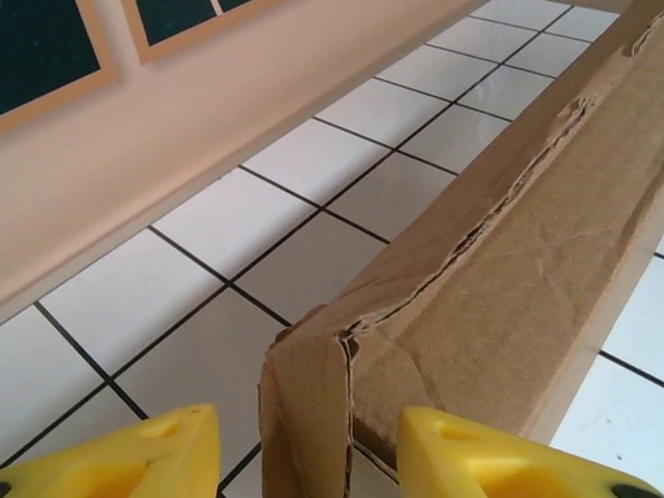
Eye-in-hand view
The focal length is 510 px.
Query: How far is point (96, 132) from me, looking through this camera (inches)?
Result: 14.8 in, roughly.
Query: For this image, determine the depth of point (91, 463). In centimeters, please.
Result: Its depth is about 7.0 cm.
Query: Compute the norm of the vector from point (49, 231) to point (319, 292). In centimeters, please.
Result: About 21.3 cm, straight-line.
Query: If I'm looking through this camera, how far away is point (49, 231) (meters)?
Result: That's 0.377 m.
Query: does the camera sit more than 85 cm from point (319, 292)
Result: no
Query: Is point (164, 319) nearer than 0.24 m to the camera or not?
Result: no
